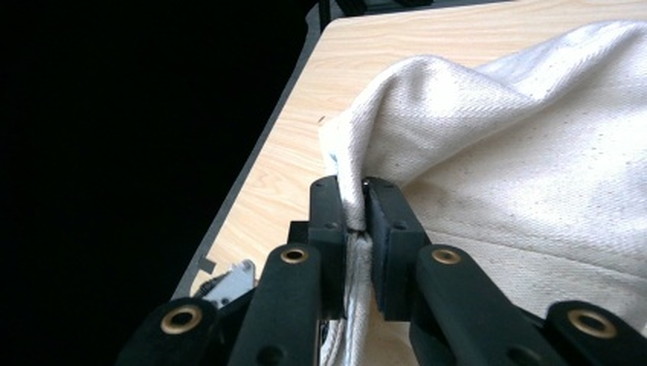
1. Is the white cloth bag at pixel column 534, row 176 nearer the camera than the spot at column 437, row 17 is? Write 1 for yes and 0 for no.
1
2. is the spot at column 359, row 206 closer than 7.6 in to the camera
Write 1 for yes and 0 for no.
1
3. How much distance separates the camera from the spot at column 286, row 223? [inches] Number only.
20.7
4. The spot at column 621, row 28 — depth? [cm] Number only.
12.3
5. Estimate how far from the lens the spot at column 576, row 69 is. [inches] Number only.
5.1
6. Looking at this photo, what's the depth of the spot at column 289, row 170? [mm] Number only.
568
